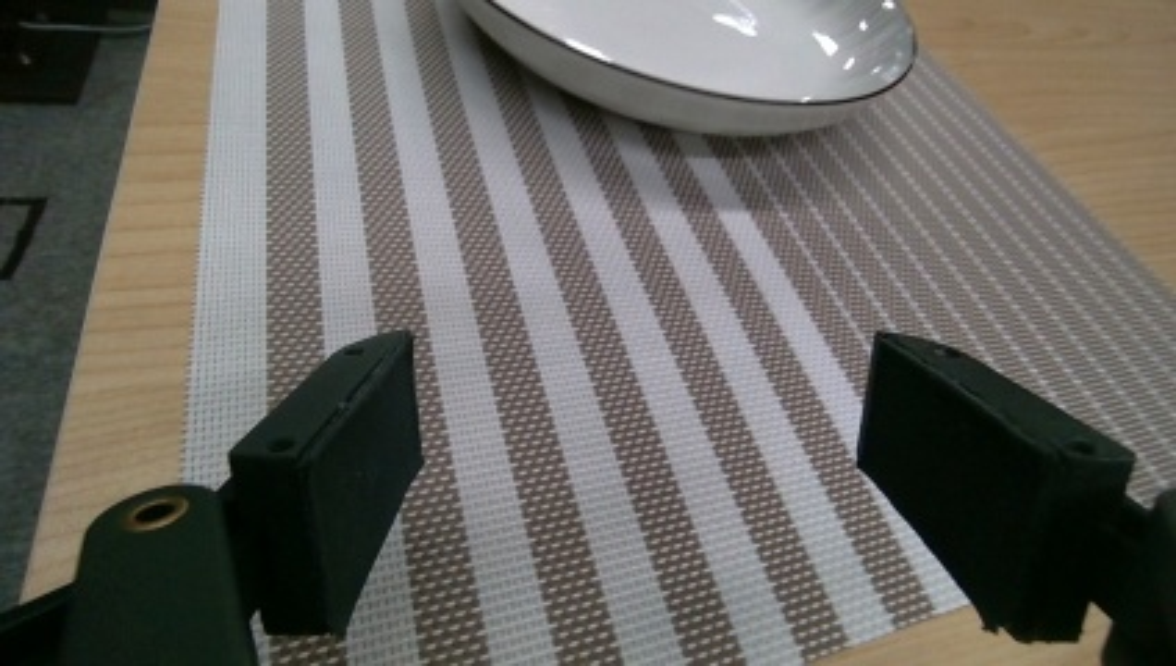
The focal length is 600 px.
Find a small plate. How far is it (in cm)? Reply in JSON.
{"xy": [694, 54], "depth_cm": 23.7}
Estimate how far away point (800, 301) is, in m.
0.168
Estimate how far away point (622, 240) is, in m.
0.167
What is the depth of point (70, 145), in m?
1.010
